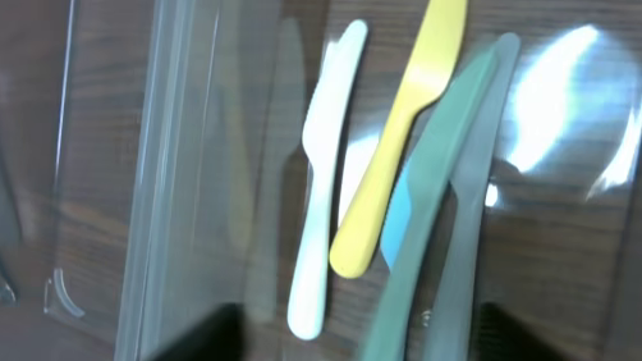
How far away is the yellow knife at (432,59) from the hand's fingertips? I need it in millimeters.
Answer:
145
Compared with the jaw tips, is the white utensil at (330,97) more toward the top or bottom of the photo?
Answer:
top
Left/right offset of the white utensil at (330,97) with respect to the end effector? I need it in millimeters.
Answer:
left 13
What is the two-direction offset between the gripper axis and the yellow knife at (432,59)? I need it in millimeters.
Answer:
right 38 and up 35
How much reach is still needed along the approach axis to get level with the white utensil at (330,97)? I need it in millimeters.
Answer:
141
